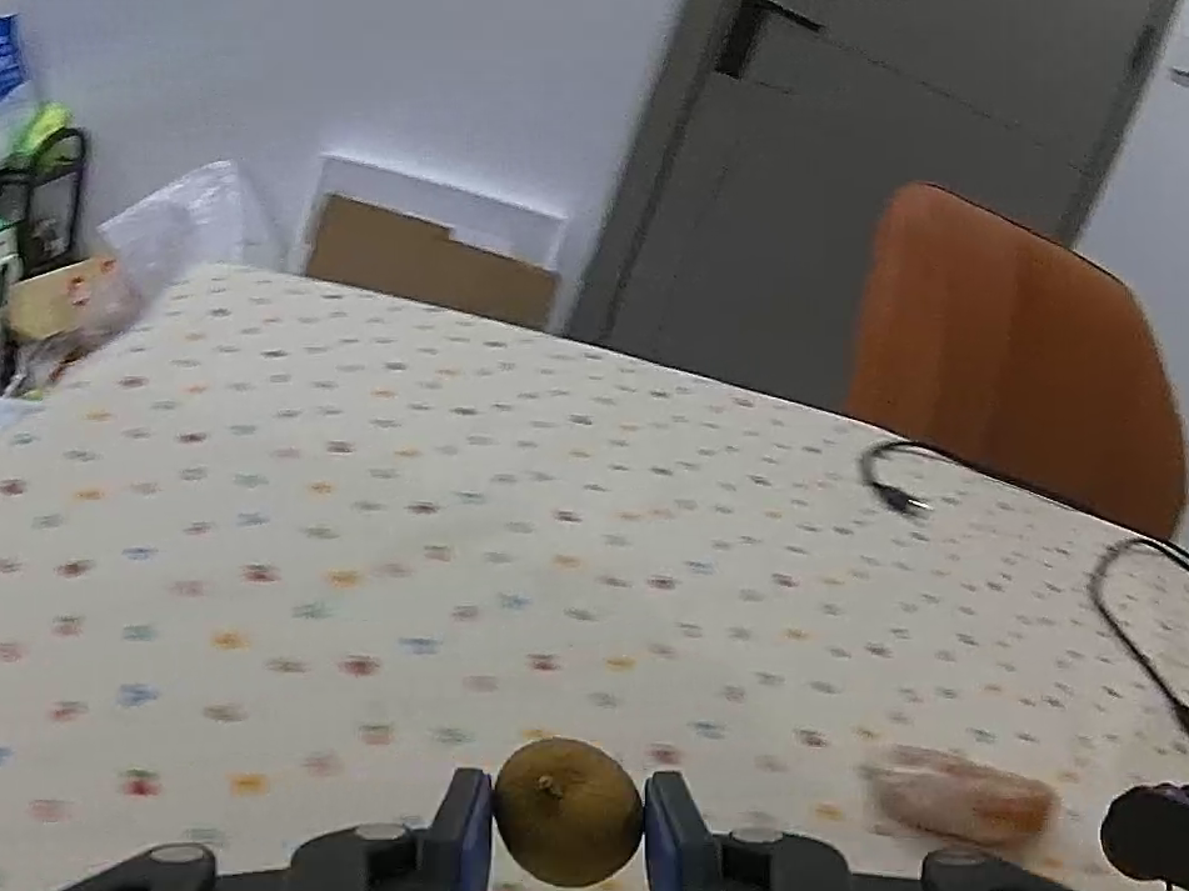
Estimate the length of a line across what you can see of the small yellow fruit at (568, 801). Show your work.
True size ≈ 2.4 cm
Edges: (568, 739), (568, 886)
Apparent size = 886 − 739 = 147 px
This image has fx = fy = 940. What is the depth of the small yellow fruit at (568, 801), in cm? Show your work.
Depth = focal length × true size / apparent size = 940 × 2.4 / 147 = 15.3 cm
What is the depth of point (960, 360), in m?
0.67
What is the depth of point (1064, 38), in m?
1.39
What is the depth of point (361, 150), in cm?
154.4
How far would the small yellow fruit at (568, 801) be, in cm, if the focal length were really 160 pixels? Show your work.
Depth = focal length × true size / apparent size = 160 × 2.4 / 147 = 2.6 cm
